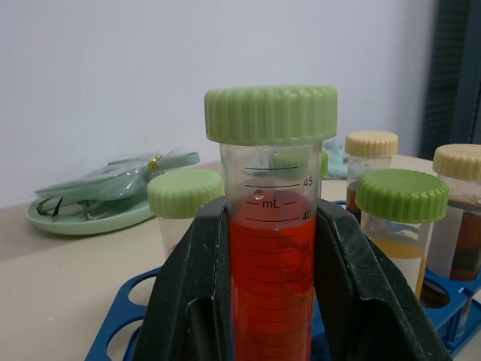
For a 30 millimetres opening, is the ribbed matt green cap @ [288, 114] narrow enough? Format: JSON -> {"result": true}
